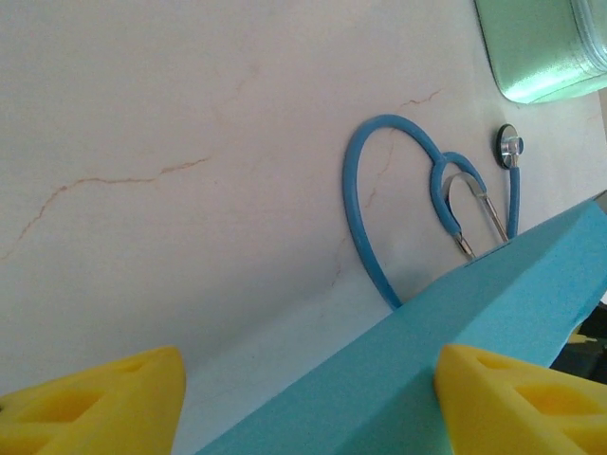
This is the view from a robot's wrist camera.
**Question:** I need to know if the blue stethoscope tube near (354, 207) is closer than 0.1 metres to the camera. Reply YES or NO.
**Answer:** NO

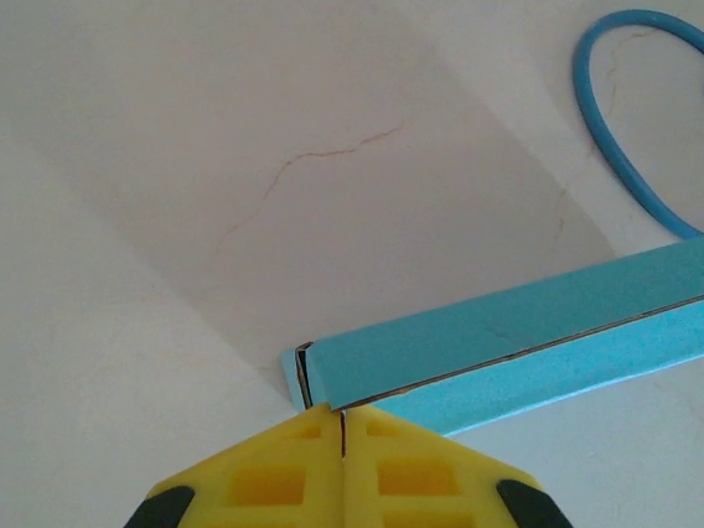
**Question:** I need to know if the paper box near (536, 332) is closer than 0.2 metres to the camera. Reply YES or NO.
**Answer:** YES

